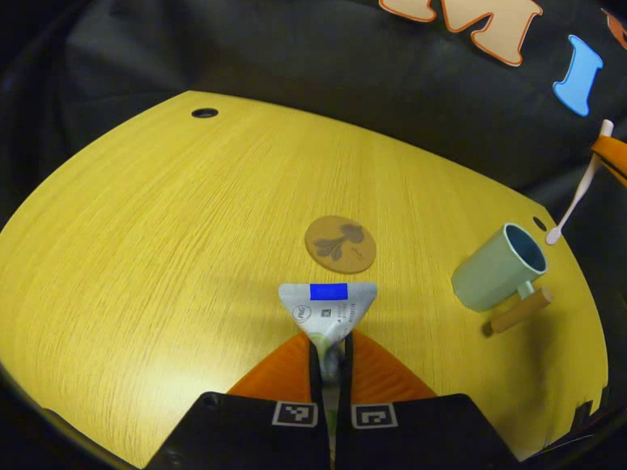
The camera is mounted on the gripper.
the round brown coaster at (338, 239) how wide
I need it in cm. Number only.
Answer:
7.6
